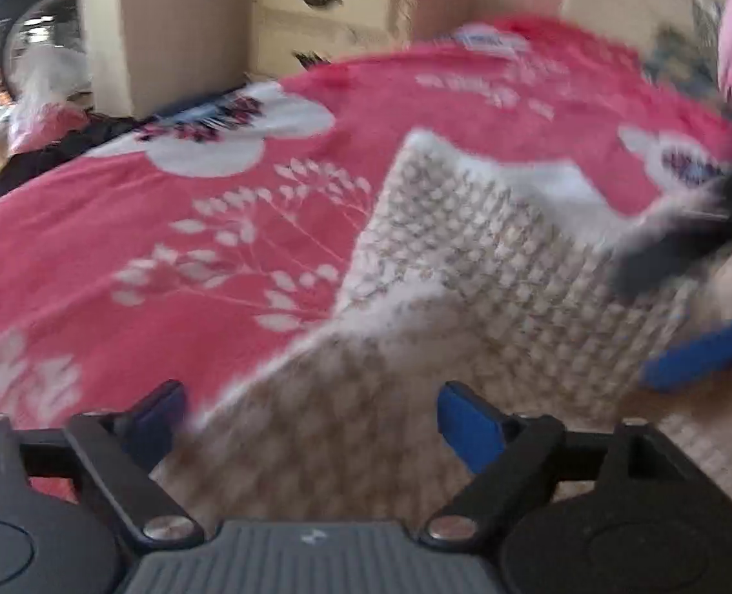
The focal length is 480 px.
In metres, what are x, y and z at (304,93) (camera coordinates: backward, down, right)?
(-0.490, -0.221, -0.064)

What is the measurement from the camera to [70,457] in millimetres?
81

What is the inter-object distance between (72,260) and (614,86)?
846 millimetres

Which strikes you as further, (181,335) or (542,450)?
(181,335)

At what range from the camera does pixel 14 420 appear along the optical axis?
18.2 centimetres

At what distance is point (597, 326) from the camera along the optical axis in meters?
0.23

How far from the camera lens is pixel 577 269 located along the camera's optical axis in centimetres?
23.4

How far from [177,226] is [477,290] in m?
0.20

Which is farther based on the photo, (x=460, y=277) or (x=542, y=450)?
(x=460, y=277)

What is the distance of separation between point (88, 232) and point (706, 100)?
1.05m

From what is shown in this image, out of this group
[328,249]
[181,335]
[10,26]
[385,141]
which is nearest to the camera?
[181,335]

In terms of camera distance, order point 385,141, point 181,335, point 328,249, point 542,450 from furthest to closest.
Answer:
point 385,141
point 328,249
point 181,335
point 542,450

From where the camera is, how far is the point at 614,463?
0.262ft

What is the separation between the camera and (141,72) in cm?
124.7

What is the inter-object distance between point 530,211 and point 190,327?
19.0 centimetres

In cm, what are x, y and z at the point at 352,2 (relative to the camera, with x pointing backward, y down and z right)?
(-104.7, -73.0, -1.7)

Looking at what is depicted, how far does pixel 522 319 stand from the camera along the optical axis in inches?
9.19

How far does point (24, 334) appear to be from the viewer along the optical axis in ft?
0.72

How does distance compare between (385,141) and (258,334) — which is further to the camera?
(385,141)

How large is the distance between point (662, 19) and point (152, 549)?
132.9 cm

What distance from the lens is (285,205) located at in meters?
0.33

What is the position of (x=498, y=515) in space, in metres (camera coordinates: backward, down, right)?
(-0.067, 0.034, 0.021)

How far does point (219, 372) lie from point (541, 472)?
6.93 inches
